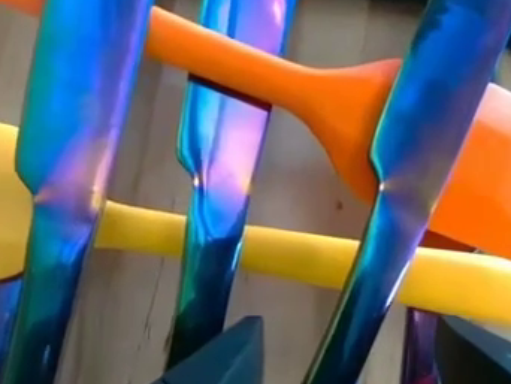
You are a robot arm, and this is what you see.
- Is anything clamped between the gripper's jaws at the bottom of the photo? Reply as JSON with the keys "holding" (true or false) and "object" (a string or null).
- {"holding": false, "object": null}
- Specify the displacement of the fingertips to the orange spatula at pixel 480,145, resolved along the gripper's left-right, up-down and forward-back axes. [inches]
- right 1.2 inches; up 1.5 inches; forward 0.8 inches
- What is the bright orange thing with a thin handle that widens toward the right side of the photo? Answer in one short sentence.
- It is an orange spatula.
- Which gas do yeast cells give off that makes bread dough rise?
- Carbon dioxide
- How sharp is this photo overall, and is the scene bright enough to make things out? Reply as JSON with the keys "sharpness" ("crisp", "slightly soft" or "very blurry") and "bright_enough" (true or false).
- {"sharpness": "slightly soft", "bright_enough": true}
